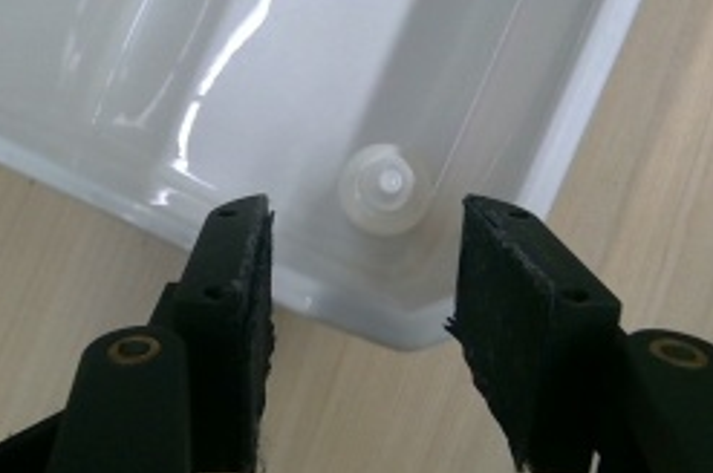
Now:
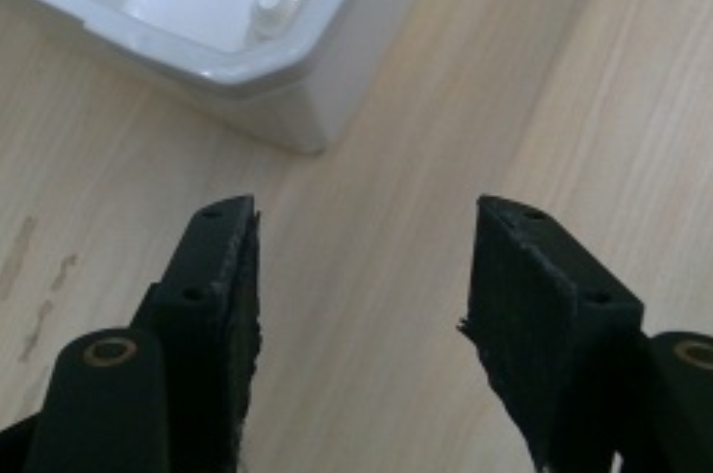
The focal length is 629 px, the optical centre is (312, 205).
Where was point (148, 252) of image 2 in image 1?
hidden
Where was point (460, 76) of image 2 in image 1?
hidden
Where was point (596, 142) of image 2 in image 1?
[684, 254]
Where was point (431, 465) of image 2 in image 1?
out of view
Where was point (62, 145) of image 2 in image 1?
[122, 269]
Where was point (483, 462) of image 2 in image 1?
out of view
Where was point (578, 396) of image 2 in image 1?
on the gripper
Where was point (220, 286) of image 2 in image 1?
on the gripper
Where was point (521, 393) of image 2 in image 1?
on the gripper
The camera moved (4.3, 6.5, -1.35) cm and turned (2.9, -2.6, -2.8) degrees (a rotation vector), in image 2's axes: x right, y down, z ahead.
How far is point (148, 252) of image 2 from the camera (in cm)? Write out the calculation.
Same point in image 1: hidden, so can't triangulate
Estimated depth: about 27.3 cm
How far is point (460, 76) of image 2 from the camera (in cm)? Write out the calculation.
Same point in image 1: hidden, so can't triangulate
Estimated depth: about 26.5 cm
